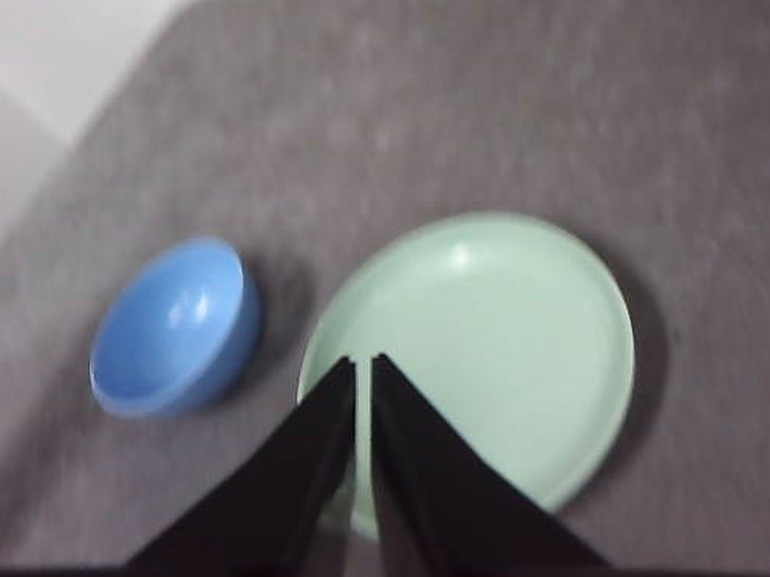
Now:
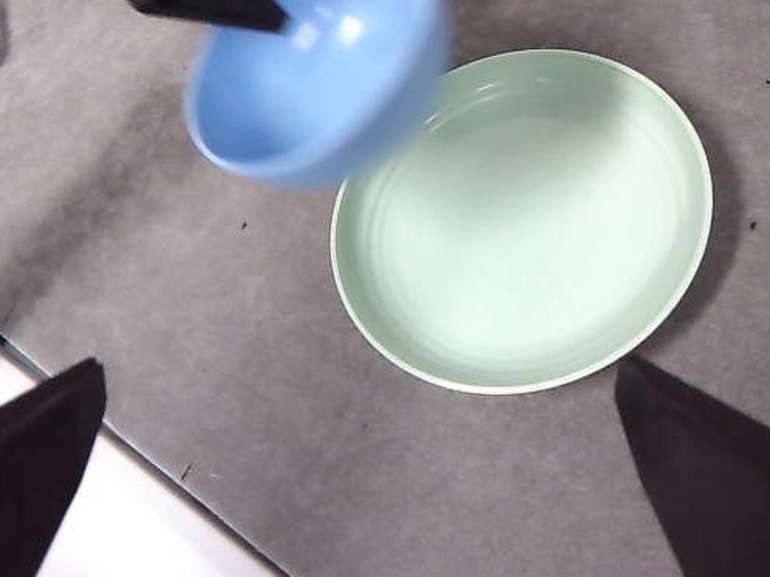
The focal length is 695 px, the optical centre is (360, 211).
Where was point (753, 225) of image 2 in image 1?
[678, 335]
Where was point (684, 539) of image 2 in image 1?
on the gripper
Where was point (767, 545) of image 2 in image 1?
on the gripper
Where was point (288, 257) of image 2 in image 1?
hidden
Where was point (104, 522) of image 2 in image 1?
out of view
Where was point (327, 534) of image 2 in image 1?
out of view
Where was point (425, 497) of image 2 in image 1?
out of view
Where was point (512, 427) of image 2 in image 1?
out of view
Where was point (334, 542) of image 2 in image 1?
out of view
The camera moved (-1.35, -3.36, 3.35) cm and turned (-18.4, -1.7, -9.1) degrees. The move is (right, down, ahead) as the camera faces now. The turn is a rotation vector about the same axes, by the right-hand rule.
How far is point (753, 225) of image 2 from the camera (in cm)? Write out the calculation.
Match in image 1: (678, 335)
Lens distortion: small
Corrected for the turn = (678, 335) rotated by (18.4, 1.7, 9.1) degrees = (692, 161)
Parallax in y = 161 - 225 = -64 px
Pixels from centre = 161 - 211 = -50 px
Depth = (focal length * move down - pixels from centre * move ahead) / parallax = (695 * (-3.36) - (-50) * 3.35) / (-64) = (-2335.2 - (-167.5)) / (-64) = -2167.7 / (-64) = 33.9 cm
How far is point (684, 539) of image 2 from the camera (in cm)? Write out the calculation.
Match in image 1: it moves with the camera, so can't triangulate
Depth ≈ 10.2 cm
